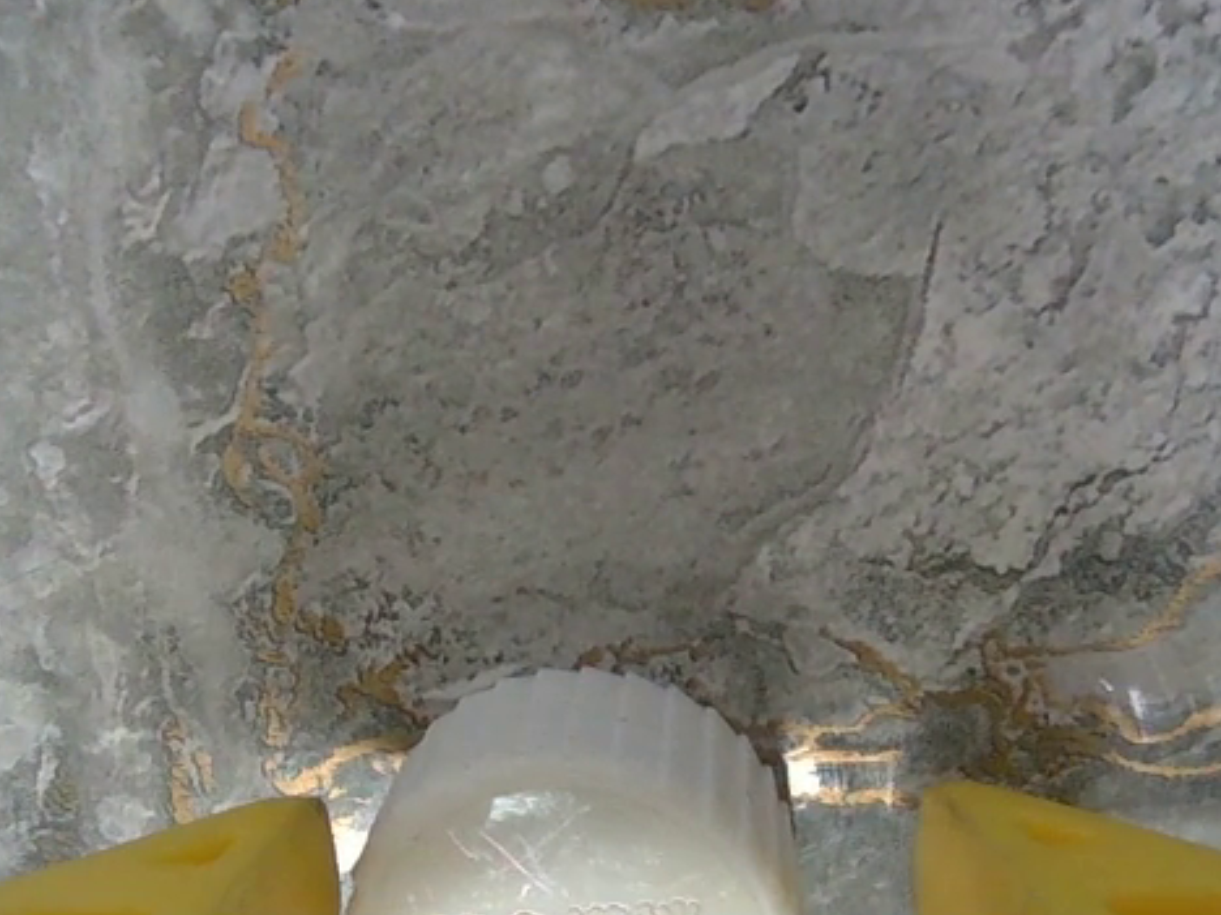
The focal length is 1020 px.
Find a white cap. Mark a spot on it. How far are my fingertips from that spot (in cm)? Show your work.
Where the fingertips would meet: at (625, 840), depth ≈ 9.3 cm
White cap: at (577, 903), depth ≈ 8.8 cm
Forward = object depth - fingertip depth = 8.8 - 9.3 = -0.5 cm
Right of the fingertips ≈ -0.4 cm
Down from the fingertips ≈ 0.4 cm
Straight-line distance = sqrt(forward^2 + right^2 + down^2) = sqrt((-0.5)^2 + (-0.4)^2 + 0.4^2) = 0.8 cm
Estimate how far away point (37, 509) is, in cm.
10.0
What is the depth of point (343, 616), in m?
0.10
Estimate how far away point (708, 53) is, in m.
0.08
